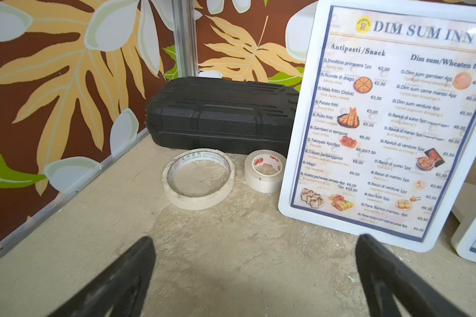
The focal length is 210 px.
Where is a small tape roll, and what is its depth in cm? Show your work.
Pixel: (194, 203)
Opposite edges: (162, 179), (234, 179)
Apparent size = 234 - 162 = 72 px
Real size ≈ 8.8 cm
Depth = focal length × real size / apparent size = 210 × 8.8 / 72 = 25.7 cm
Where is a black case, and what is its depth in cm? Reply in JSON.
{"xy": [228, 116], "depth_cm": 29.2}
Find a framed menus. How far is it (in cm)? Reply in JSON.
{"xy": [411, 66], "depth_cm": 18.2}
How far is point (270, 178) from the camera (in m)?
0.266
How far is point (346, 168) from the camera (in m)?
0.215
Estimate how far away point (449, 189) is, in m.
0.200
